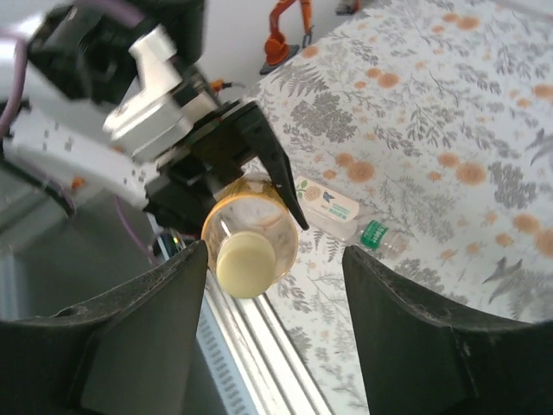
> Is the white cap at (248, 264) displaced by at most 0.01 m from the gripper's pointing axis?
No
> Which sideways direction, as seen in the image, moves the gripper away from the green cap at (373, 232)?
Left
> To reach where the green cap at (373, 232) sits, must the white cap at (248, 264) move closer to the camera or farther from the camera?
Farther
